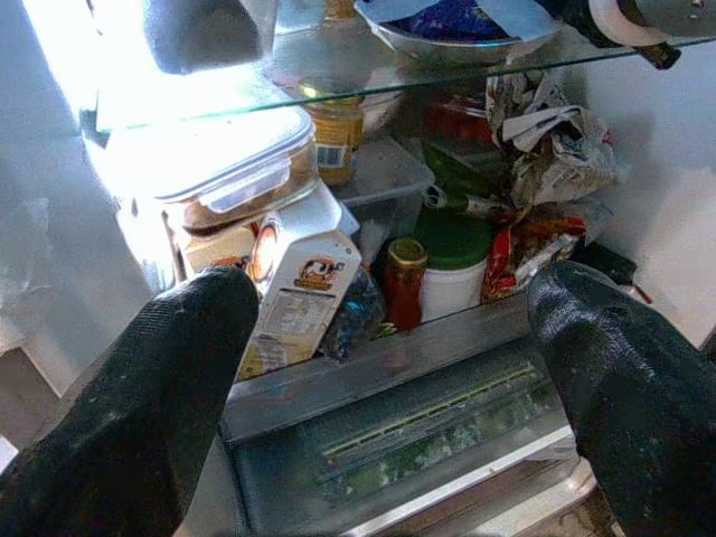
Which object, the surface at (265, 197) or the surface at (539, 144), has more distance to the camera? the surface at (539, 144)
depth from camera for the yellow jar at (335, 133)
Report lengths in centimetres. approximately 40.3 centimeters
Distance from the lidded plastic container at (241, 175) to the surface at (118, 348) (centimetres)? approximately 27.7 centimeters
